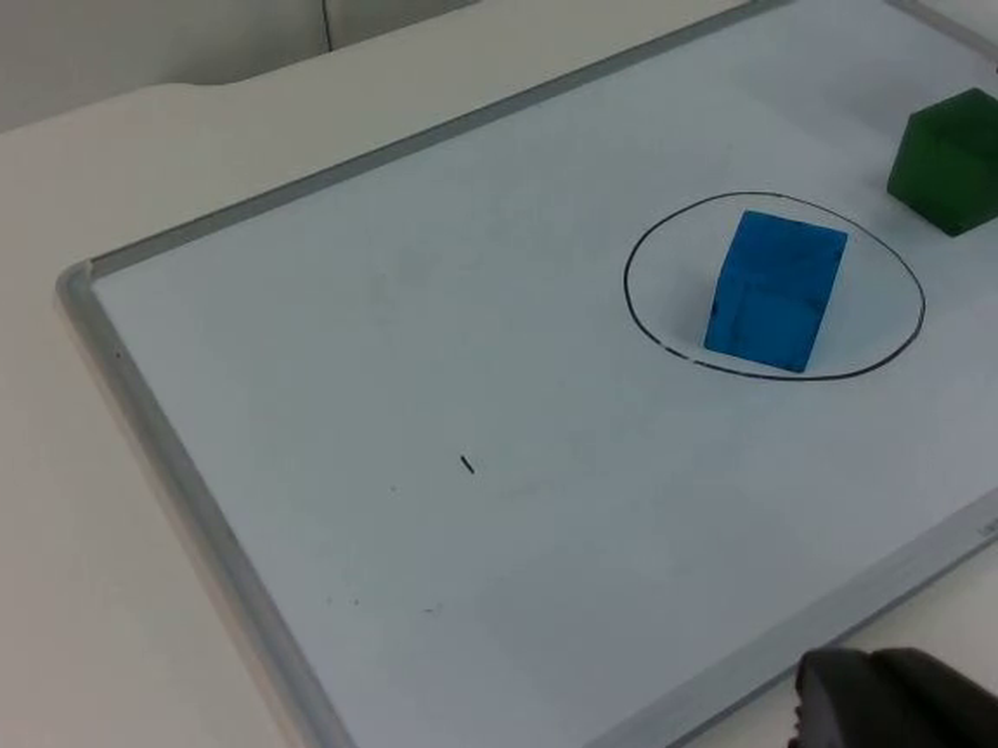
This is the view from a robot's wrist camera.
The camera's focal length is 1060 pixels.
If the image were rotated 180 degrees, which side would the blue cube at (780, 269) be on, right or left?
(a) left
(b) right
a
A person faces the camera. To push the green cube at (946, 168) toward the blue cube at (780, 269), which way should they slide it, their left or right?
(a) left
(b) right
b
A crop window starts centred on the image; to bring it closer to the green cube at (946, 168), should it slide right or left?
(a) left
(b) right
b
